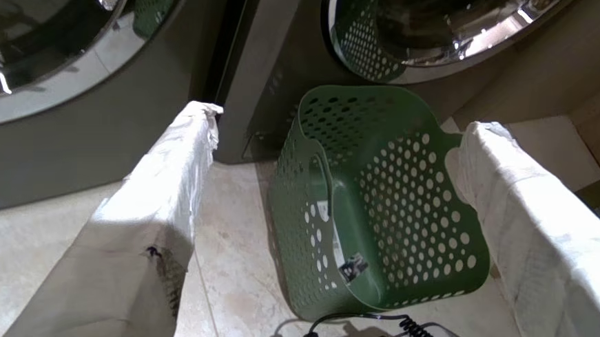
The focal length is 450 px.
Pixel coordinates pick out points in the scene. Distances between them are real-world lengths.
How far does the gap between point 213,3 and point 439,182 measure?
0.49m

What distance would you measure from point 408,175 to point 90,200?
23.91 inches

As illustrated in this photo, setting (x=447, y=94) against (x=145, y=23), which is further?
(x=447, y=94)

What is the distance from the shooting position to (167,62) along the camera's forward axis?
2.045 feet

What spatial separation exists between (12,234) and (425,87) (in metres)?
0.81

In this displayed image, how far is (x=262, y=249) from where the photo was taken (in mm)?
924

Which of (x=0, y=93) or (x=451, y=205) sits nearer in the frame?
(x=0, y=93)

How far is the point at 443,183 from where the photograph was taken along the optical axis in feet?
2.64

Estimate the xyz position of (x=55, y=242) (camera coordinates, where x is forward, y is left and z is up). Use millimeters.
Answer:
(811, 435, -131)

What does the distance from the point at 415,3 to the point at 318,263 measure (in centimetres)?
41.0

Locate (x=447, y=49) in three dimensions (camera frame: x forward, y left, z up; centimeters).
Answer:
(79.0, -25.7, 21.0)

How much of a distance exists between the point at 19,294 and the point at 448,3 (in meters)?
0.83

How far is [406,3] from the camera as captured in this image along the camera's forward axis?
0.65 meters

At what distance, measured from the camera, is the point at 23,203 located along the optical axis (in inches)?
31.34

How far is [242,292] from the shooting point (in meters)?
0.87

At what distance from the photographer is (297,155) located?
72.6 cm

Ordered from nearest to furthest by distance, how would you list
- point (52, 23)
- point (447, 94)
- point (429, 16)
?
point (52, 23) < point (429, 16) < point (447, 94)

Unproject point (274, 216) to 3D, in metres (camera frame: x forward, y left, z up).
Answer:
(0.902, 0.051, -0.094)

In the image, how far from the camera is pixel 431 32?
2.424ft

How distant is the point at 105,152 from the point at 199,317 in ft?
1.10

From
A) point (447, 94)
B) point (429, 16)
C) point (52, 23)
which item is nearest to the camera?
point (52, 23)

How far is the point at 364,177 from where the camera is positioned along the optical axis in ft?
3.31
